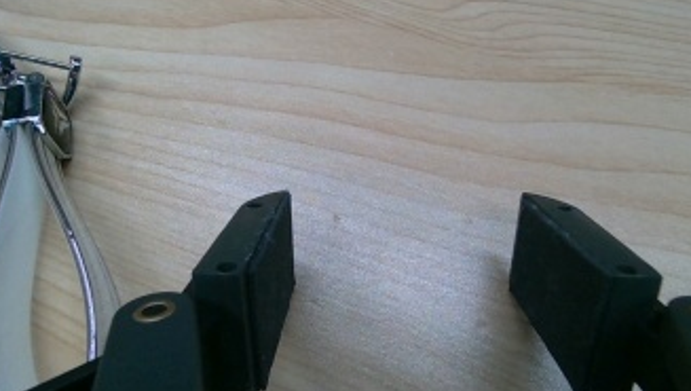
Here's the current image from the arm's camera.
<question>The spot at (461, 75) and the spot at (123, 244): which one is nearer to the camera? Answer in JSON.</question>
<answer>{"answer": "spot at (123, 244)"}</answer>
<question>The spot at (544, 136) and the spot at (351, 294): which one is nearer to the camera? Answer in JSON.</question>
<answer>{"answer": "spot at (351, 294)"}</answer>
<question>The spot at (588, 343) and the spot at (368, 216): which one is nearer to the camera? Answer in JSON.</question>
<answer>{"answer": "spot at (588, 343)"}</answer>
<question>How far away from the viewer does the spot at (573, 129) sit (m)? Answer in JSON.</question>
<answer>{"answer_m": 0.130}</answer>
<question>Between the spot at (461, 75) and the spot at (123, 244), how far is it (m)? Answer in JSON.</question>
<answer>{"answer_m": 0.106}</answer>
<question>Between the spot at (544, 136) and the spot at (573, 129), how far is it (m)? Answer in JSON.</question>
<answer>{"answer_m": 0.009}</answer>
